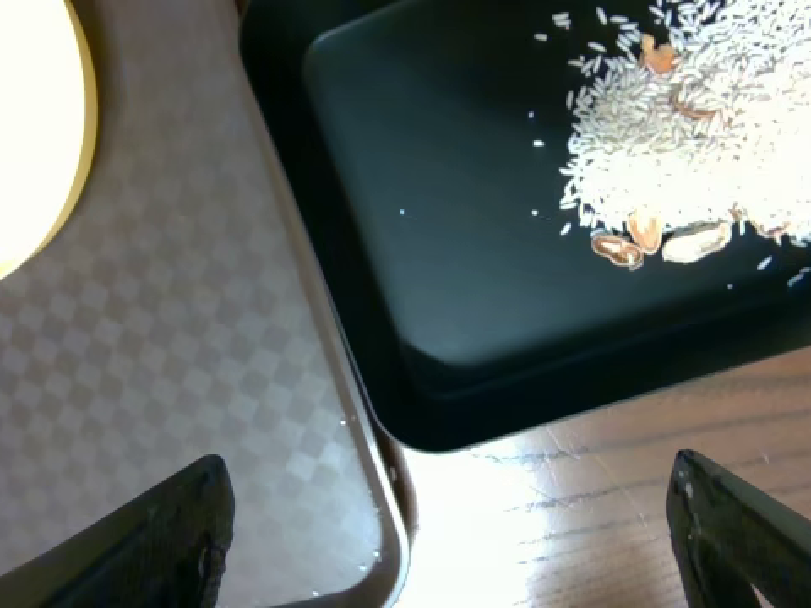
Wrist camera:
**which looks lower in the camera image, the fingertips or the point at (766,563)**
the point at (766,563)

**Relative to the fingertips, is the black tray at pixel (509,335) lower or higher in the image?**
higher

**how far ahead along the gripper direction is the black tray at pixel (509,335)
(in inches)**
5.6

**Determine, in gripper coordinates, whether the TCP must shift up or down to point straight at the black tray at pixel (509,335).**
down

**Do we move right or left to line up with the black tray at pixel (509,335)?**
right

